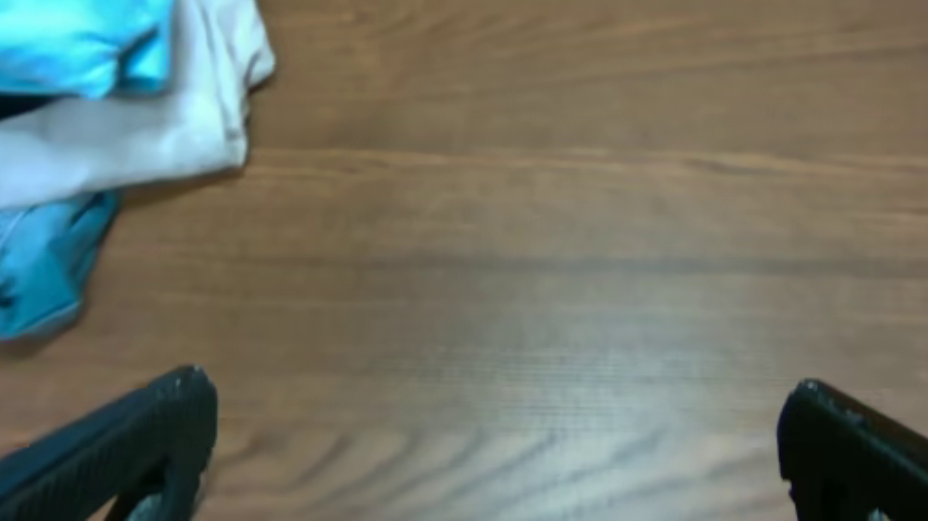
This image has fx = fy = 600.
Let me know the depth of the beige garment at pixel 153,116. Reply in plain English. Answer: Measured from the camera, the beige garment at pixel 153,116 is 12.2 inches away.
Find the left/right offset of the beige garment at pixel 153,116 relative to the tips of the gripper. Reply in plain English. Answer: Lining my fingers up with the beige garment at pixel 153,116 takes a sideways move of 7.1 inches left.
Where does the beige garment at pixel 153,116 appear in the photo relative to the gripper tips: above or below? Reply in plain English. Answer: In the photo, the beige garment at pixel 153,116 is above the gripper tips.
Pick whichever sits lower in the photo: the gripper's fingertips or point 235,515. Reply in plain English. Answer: In the photo, point 235,515 appears lower than the gripper's fingertips.
